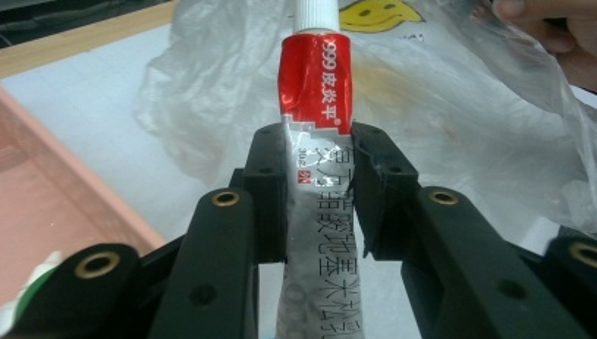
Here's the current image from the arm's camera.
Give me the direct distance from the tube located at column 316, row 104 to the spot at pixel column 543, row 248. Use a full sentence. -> The real-world distance between the tube located at column 316, row 104 and the spot at pixel column 543, row 248 is approximately 10.3 inches.
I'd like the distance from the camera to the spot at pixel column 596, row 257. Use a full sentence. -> The z-distance from the camera to the spot at pixel column 596, row 257 is 2.5 inches.
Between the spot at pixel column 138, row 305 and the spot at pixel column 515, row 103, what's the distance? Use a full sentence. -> Measured in 3D, the distance from the spot at pixel column 138, row 305 to the spot at pixel column 515, row 103 is 17.5 inches.
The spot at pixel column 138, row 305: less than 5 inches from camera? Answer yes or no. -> Yes.
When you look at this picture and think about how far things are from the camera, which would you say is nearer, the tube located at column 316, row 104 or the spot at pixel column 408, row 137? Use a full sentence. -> Looking at the tube located at column 316, row 104 and the spot at pixel column 408, row 137, what sits nearer the lens is the tube located at column 316, row 104.
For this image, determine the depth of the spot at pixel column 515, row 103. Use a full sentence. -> The camera sees the spot at pixel column 515, row 103 at a depth of 14.9 inches.
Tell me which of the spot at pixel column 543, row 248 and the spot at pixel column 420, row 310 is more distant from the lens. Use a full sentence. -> Between the spot at pixel column 543, row 248 and the spot at pixel column 420, row 310, the greater distance from the camera belongs to the spot at pixel column 543, row 248.
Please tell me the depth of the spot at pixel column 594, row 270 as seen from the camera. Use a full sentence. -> The spot at pixel column 594, row 270 sits 2.4 inches from the camera.
